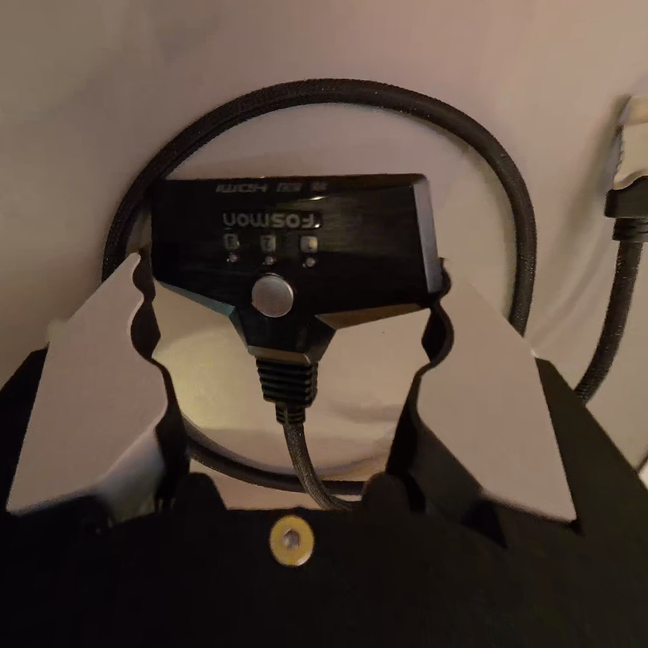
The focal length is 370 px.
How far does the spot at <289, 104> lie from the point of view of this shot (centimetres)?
roughly 12.0 centimetres
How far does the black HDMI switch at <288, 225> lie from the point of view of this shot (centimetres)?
roughly 11.1 centimetres
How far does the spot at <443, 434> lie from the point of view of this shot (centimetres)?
roughly 7.3 centimetres
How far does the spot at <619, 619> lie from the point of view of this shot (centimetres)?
roughly 5.4 centimetres
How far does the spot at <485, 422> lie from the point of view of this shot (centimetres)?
roughly 7.6 centimetres
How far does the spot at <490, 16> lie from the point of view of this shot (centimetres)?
roughly 12.3 centimetres
